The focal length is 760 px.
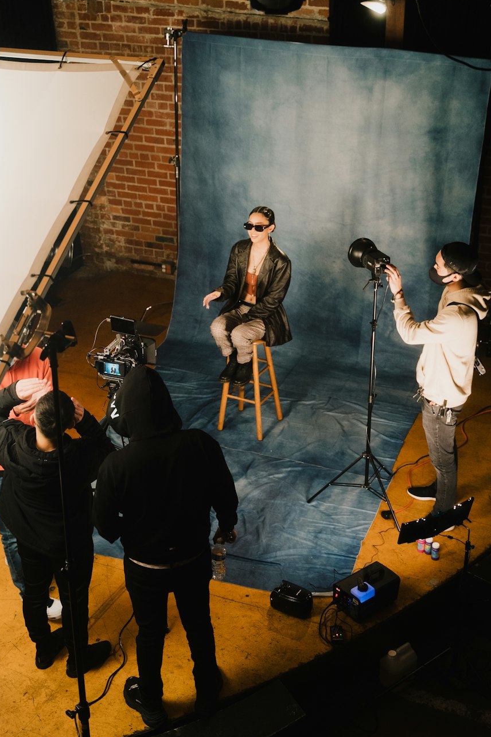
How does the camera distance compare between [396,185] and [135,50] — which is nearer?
[396,185]

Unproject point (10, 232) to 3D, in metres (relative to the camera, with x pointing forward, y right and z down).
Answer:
(2.13, -0.66, -0.38)

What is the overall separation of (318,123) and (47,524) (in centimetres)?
366

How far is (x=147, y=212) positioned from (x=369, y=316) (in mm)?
2541

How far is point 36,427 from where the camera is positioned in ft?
9.10

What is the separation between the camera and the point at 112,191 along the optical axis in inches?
281

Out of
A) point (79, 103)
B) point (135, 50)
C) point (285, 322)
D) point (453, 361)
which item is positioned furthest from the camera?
point (135, 50)

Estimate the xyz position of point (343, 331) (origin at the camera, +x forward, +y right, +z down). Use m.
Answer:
(5.88, 0.76, -0.29)

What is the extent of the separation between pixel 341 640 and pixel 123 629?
1.02 meters

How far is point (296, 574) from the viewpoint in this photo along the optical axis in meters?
3.91

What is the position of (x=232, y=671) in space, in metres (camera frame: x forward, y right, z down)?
(3.34, -0.06, 1.34)

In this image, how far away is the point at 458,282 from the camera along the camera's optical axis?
3795mm

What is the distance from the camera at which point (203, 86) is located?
570cm

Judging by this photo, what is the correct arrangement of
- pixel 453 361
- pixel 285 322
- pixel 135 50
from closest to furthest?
1. pixel 453 361
2. pixel 285 322
3. pixel 135 50

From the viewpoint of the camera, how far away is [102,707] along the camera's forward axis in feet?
10.4

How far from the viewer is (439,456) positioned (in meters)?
3.99

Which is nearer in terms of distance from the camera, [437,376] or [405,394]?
[437,376]

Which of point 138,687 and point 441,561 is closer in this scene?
point 138,687

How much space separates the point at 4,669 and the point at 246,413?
2456 millimetres

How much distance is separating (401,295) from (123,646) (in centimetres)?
216

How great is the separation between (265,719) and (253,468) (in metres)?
1.89

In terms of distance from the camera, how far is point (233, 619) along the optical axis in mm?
3627

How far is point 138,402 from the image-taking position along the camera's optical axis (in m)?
2.60
